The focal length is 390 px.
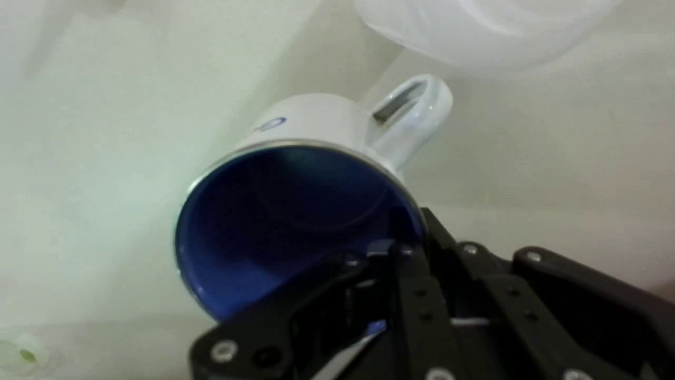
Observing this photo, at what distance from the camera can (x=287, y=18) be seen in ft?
0.715

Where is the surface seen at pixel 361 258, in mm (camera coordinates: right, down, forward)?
(7, 21, 121)

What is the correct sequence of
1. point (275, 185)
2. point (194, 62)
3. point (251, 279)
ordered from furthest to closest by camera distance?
point (194, 62) > point (275, 185) > point (251, 279)

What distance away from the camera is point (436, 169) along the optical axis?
263 millimetres

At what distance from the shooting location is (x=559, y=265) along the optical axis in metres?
0.116

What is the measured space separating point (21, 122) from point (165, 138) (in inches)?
3.32

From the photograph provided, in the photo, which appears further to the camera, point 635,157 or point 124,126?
point 635,157

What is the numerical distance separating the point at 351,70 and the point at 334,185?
7.5 centimetres

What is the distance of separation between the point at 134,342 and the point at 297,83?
259 millimetres

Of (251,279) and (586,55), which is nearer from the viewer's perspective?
(251,279)

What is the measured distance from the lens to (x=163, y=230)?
277 mm

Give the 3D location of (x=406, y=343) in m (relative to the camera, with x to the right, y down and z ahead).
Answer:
(0.013, 0.030, 0.078)

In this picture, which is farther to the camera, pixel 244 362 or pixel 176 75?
pixel 176 75

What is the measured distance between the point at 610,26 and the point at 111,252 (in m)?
0.359

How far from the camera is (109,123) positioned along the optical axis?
24.0 cm

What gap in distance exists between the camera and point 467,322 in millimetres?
96

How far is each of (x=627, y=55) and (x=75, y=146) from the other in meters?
0.345

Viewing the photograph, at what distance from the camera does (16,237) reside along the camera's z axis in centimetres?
27.4

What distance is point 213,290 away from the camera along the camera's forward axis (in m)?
0.154

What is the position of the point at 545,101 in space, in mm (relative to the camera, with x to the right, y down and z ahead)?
(129, -57, 243)

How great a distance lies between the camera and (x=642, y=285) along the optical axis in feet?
1.046

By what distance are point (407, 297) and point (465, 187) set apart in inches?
7.56

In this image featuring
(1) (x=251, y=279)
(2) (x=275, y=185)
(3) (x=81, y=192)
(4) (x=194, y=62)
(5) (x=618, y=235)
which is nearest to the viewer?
(1) (x=251, y=279)
